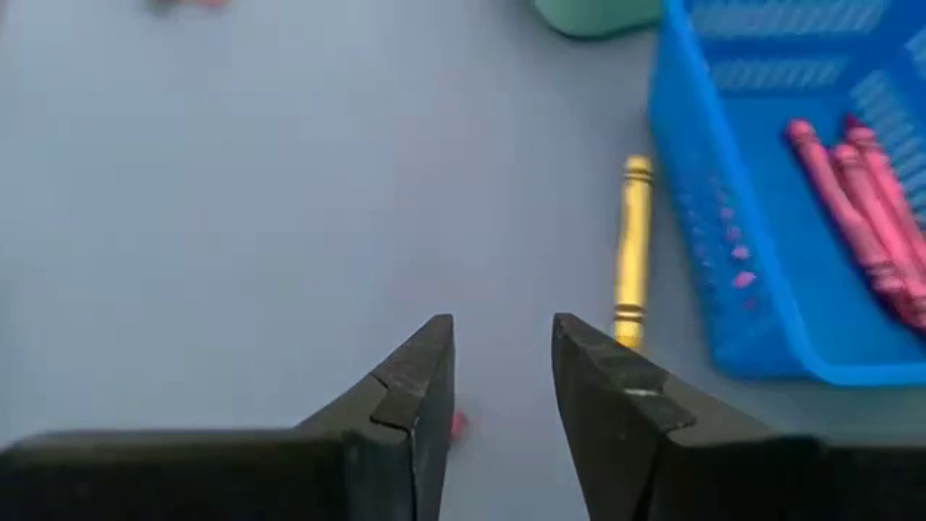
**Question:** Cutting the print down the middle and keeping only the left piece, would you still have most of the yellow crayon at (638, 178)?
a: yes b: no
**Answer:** b

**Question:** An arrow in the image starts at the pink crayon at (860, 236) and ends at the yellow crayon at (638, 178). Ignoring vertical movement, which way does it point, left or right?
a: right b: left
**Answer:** b

